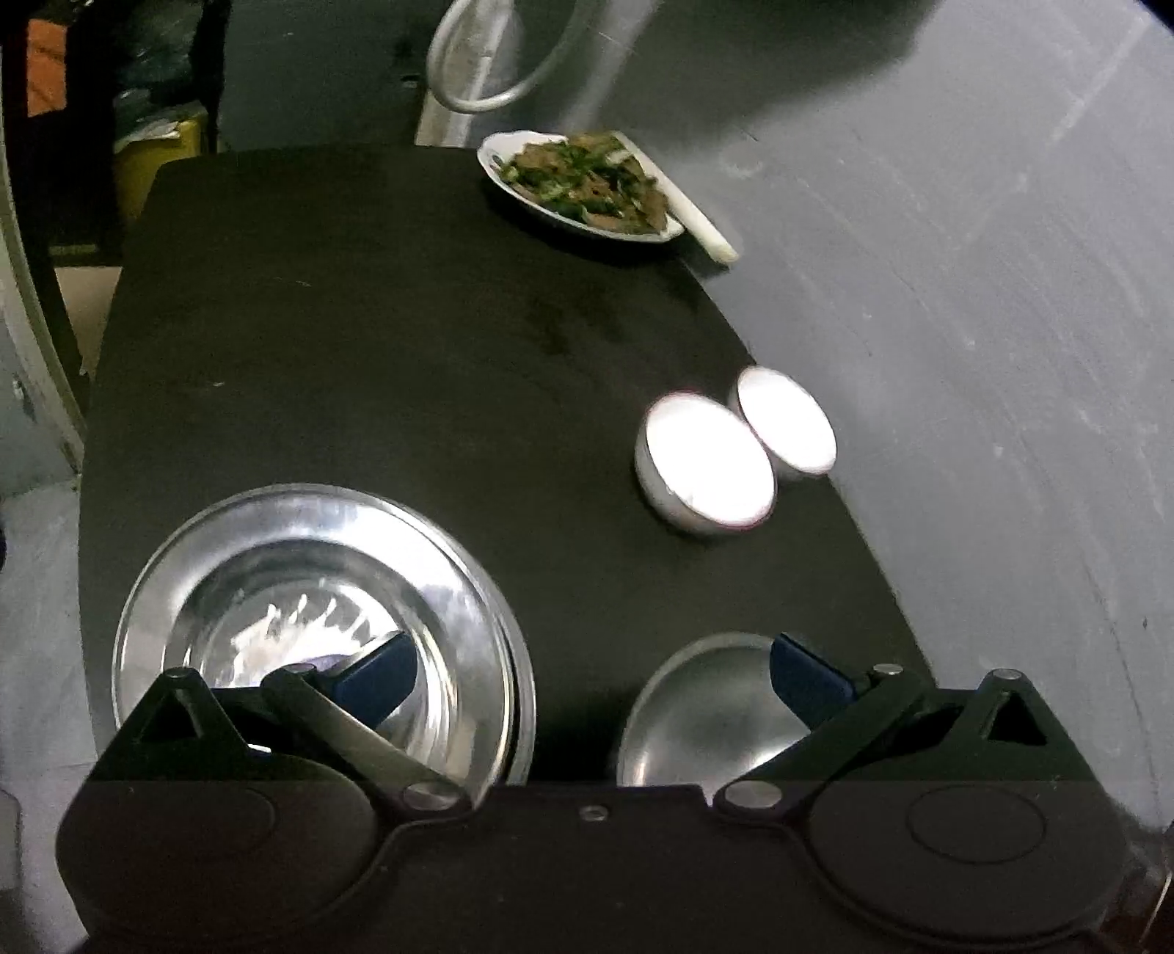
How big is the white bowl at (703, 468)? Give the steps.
Actual span ≈ 8.8 cm
Edges: (657, 401), (743, 529)
Apparent span = √((743 − 657)² + (529 − 401)²) = 154 px
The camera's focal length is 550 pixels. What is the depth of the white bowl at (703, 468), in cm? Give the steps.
Distance = focal length × actual span ÷ apparent span = 550 × 8.8 ÷ 154 = 31.4 cm
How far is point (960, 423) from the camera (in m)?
0.311
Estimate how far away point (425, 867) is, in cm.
4.6
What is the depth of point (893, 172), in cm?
30.2
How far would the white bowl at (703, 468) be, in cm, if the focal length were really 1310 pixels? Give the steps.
Distance = focal length × actual span ÷ apparent span = 1310 × 8.8 ÷ 154 = 74.9 cm
